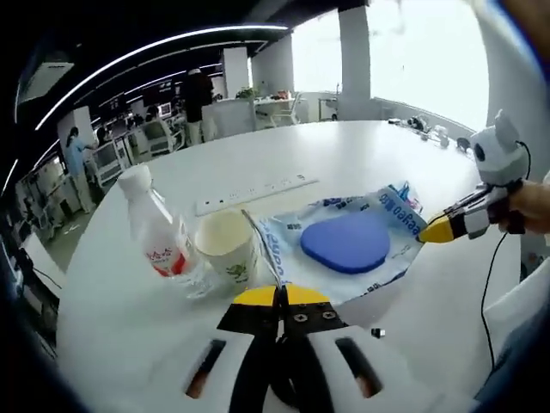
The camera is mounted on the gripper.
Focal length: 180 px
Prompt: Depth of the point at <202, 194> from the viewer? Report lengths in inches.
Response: ~16.2 inches

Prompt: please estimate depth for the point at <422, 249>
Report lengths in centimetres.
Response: ~23.1 centimetres

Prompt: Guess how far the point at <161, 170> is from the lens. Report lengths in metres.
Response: ~0.589 metres

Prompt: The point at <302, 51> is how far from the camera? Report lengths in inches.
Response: ~117.8 inches

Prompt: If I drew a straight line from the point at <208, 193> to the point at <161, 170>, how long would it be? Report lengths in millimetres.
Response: ~355 millimetres

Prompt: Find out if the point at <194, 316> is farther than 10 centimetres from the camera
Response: Yes

